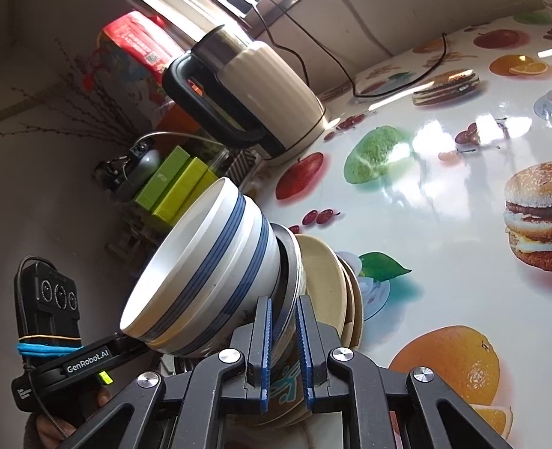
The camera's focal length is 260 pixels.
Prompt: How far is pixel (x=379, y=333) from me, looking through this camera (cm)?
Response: Pixel (x=379, y=333) sits about 14.0 cm away.

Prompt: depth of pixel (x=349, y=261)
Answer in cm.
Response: The depth is 19.5 cm.

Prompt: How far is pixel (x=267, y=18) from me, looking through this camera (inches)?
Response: Roughly 17.7 in.

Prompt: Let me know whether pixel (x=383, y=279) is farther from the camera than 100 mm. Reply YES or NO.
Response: YES

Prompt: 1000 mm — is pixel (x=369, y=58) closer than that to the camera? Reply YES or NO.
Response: YES

